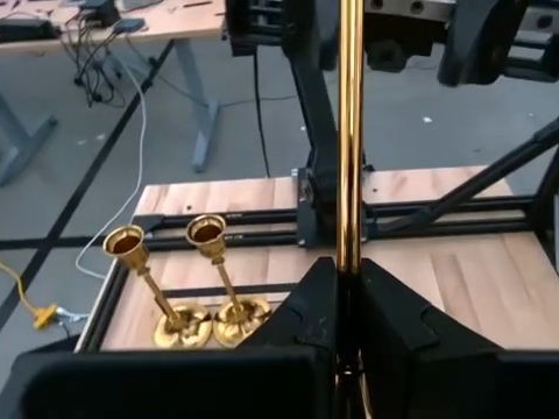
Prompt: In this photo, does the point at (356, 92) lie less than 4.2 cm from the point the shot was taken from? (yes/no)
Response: no

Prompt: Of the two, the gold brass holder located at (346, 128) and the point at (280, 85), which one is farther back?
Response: point at (280, 85)

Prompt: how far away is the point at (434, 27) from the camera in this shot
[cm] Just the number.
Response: 19

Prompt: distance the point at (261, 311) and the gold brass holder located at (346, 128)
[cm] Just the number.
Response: 37

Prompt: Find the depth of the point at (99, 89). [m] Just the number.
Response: 3.19

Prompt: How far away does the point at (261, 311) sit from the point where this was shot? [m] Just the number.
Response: 0.43

